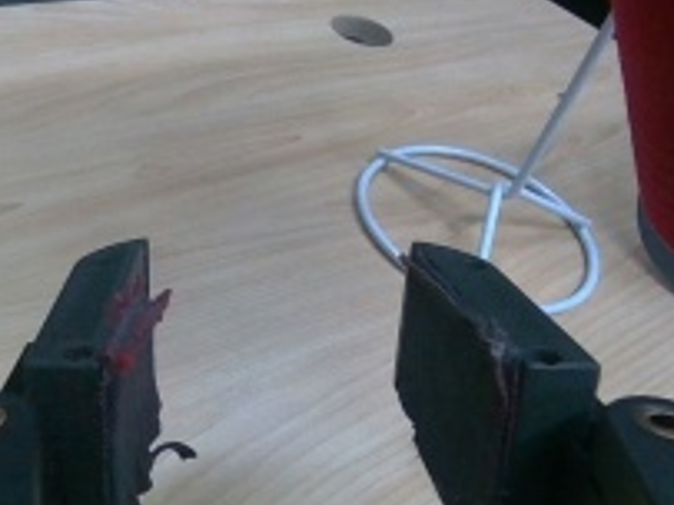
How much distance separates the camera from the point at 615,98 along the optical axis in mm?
603

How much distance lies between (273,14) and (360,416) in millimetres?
359

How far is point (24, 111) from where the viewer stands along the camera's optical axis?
37.6cm

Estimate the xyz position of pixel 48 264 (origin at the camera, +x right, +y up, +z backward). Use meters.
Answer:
(-0.127, -0.005, -0.301)

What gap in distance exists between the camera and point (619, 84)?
62.4 cm

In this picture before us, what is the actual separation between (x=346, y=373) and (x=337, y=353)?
0.011 meters

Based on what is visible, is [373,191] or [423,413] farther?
[373,191]

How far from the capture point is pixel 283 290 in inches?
13.17

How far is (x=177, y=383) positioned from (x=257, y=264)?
0.273 feet

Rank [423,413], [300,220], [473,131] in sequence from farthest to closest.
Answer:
[473,131] > [300,220] > [423,413]

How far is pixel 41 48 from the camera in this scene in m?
0.427

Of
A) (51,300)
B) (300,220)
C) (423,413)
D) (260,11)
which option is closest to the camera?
(423,413)

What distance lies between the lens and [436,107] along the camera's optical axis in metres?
0.511

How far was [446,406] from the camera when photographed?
0.094 metres

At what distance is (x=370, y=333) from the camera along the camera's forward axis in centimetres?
33.1

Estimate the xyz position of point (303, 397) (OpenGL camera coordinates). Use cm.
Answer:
(-1.4, -5.9, -29.3)

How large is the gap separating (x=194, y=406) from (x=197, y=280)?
69 millimetres

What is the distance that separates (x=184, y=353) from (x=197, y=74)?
0.754ft

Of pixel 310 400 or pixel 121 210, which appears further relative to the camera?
pixel 121 210

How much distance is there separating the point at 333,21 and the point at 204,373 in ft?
1.212

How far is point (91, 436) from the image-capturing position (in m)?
0.072

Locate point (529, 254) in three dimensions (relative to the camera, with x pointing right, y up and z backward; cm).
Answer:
(10.1, -0.1, -41.3)

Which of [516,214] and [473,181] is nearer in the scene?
[473,181]
